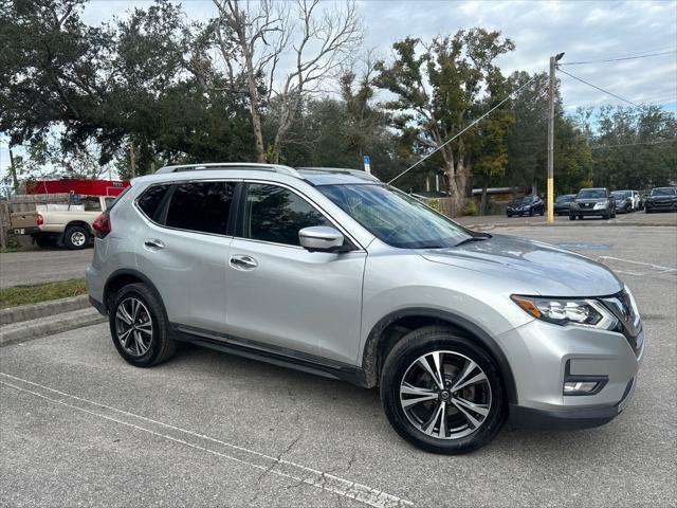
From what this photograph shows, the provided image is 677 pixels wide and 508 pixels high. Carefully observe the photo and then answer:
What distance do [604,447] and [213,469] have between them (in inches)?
93.4

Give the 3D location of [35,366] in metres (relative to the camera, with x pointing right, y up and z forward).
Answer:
(-2.78, -1.03, 4.73)

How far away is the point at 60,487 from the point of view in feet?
9.16

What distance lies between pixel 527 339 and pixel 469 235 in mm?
1459

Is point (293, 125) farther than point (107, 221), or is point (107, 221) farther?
point (293, 125)

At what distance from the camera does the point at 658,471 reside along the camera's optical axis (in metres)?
2.88

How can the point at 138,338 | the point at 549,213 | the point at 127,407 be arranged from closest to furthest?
the point at 127,407 → the point at 138,338 → the point at 549,213

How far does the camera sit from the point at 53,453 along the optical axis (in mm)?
3158

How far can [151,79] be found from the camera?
2194 centimetres

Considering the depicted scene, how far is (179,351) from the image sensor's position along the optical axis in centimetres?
506

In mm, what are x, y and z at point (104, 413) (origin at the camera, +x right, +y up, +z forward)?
(-1689, -1147, 3711)

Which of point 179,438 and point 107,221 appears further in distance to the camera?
point 107,221

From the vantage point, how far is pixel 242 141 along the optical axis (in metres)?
28.3

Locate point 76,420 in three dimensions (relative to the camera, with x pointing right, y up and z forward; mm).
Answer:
(-1832, -1166, 3604)

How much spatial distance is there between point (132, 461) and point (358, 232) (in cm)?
195

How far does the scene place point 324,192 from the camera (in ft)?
12.1

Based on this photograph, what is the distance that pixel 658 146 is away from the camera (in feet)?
253

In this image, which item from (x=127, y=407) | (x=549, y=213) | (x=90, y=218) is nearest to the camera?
(x=127, y=407)

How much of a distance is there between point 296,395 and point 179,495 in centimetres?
141

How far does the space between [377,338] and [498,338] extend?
2.50 feet

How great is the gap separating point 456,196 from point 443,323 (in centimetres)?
4041

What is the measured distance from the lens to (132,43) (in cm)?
2106
